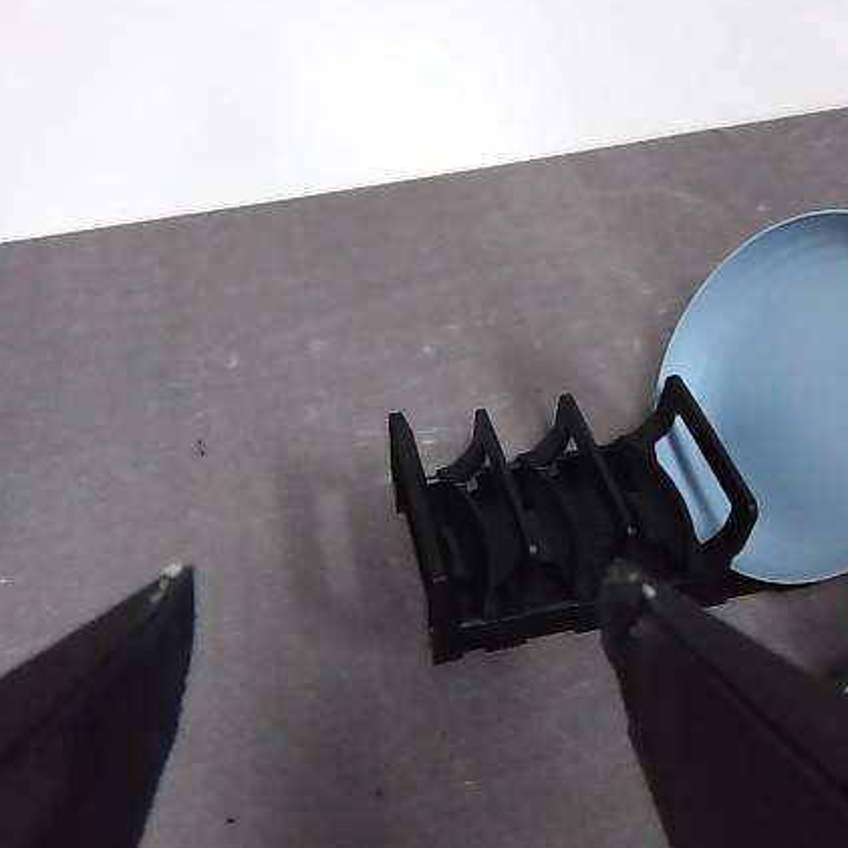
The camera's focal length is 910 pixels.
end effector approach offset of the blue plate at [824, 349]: 0.368 m
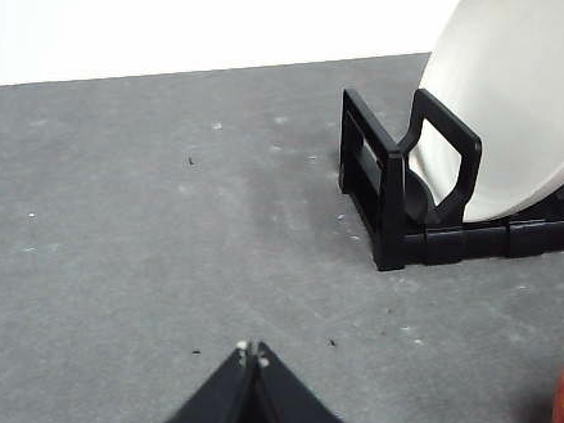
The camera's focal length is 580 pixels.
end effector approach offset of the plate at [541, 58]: 0.276 m
